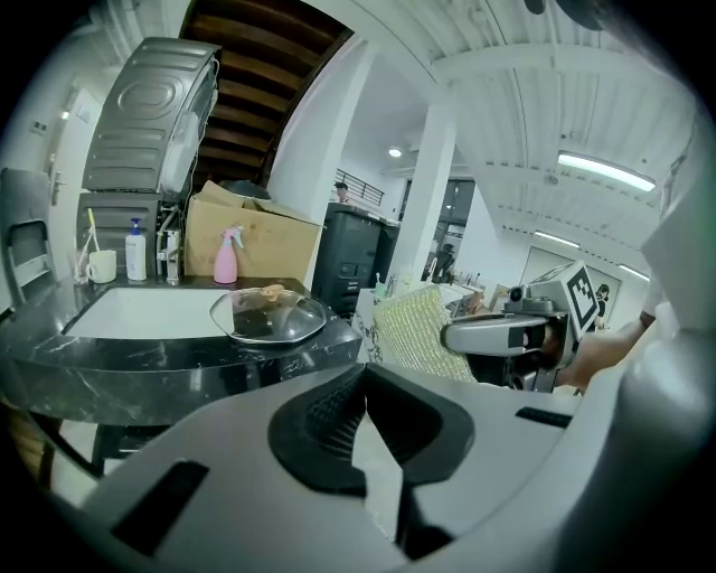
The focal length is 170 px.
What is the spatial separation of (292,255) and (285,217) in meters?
0.175

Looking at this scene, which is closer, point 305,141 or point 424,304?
point 424,304

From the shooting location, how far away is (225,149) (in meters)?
1.413

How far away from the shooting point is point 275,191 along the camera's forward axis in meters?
1.686

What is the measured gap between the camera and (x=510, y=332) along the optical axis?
119 mm

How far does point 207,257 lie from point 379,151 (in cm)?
671.4

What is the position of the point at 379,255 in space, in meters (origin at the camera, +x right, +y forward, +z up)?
(0.204, 1.706, 0.280)

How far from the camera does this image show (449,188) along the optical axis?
5530 mm

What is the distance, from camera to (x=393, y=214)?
709.6 centimetres

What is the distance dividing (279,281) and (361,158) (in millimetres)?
6282

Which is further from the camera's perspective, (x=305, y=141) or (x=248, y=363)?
(x=305, y=141)

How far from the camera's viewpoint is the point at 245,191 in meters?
1.140

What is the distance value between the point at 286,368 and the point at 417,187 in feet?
5.272

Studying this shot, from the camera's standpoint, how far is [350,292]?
1.457 metres

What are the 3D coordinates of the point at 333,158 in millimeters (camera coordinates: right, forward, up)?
(-156, 878, 752)

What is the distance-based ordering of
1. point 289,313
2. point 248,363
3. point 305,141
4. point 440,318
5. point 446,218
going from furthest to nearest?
point 446,218 > point 305,141 > point 289,313 > point 248,363 > point 440,318

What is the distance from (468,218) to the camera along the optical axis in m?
4.988
